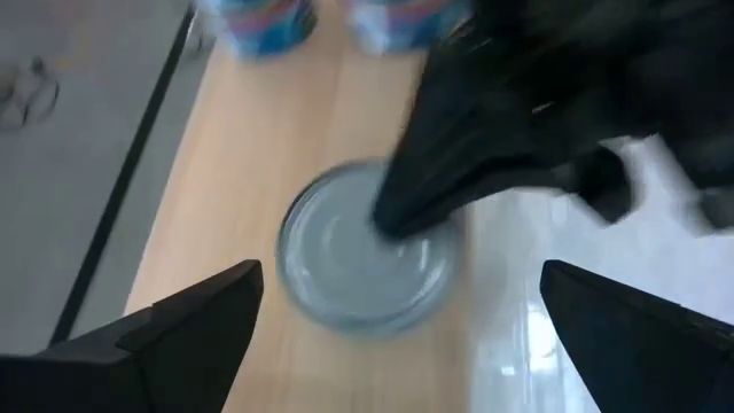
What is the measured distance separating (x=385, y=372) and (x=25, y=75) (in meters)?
2.517

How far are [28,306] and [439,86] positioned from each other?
5.936 feet

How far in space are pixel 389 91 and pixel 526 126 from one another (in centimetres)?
13.9

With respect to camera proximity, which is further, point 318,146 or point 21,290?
point 21,290

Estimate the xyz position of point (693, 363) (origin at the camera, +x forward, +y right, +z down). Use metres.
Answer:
(0.062, 0.055, 0.026)

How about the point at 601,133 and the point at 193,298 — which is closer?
the point at 193,298

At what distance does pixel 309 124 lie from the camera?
24.4 centimetres

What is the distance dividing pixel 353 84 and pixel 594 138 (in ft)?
0.547

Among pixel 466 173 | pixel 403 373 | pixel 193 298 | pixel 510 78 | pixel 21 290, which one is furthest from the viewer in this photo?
pixel 21 290

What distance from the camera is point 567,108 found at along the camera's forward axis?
0.396 feet

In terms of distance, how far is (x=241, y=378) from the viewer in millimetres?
189

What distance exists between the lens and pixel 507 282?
0.622 feet

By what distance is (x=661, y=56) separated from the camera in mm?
104

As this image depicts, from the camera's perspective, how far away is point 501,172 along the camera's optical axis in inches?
5.55

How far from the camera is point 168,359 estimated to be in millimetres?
65

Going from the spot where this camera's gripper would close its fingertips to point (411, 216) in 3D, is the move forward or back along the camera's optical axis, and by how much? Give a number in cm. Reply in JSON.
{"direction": "forward", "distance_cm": 4.1}

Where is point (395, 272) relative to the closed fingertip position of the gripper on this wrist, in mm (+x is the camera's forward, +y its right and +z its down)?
(59, 1, 9)

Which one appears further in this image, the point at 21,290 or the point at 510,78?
the point at 21,290

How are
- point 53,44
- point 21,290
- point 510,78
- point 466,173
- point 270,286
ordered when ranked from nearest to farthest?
point 510,78
point 466,173
point 270,286
point 21,290
point 53,44

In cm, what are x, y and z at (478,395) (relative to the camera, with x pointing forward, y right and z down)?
(17.2, 5.0, 8.5)

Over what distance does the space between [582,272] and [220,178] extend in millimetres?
210

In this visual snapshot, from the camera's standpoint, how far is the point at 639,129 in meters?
0.119

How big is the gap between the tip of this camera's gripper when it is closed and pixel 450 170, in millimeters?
46

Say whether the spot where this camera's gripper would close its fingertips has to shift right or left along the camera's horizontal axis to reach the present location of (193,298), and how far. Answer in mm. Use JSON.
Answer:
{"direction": "left", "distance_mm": 48}

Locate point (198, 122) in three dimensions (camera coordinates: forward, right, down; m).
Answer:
(0.259, -0.120, -0.062)

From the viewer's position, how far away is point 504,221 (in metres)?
0.201
